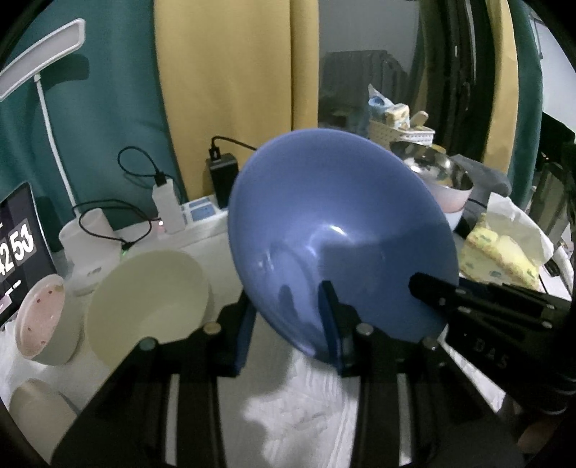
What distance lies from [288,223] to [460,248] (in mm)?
249

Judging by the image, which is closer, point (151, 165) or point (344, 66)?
point (151, 165)

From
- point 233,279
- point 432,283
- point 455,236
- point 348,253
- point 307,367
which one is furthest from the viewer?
point 455,236

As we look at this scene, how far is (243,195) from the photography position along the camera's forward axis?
11.8 centimetres

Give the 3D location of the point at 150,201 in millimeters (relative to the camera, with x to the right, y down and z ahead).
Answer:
(-219, -50, 307)

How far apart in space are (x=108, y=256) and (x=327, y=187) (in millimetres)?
305

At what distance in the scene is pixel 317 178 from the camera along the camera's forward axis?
0.172 m

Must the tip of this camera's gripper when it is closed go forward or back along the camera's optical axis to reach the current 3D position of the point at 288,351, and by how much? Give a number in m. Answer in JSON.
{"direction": "forward", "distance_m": 0.035}

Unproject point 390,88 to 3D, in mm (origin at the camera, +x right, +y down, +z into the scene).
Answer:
(514, -711, 839)

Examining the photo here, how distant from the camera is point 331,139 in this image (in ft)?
0.509

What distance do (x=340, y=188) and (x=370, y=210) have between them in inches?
1.31

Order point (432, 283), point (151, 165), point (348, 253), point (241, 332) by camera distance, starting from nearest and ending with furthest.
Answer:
point (241, 332), point (432, 283), point (348, 253), point (151, 165)

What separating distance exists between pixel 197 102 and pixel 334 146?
0.649ft

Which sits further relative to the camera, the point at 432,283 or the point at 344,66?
the point at 344,66

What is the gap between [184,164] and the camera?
287 mm

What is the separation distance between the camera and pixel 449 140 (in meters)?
0.699

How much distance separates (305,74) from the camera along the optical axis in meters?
0.255

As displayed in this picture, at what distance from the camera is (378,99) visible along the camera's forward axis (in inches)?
12.30

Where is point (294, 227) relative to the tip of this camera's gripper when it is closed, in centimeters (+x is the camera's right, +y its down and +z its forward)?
(0.7, -3.9, 4.4)

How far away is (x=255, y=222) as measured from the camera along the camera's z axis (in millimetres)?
134

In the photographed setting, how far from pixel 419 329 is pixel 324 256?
9.6 cm

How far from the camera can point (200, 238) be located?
279 mm

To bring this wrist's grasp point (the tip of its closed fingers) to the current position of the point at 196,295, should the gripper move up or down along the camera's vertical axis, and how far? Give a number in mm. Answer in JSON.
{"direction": "down", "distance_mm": 23}

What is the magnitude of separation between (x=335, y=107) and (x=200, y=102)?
0.496m

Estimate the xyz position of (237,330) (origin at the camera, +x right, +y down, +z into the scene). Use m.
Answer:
(-0.019, 0.039, 0.080)

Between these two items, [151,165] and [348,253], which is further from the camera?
[151,165]

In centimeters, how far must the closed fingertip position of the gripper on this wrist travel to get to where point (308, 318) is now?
2.9
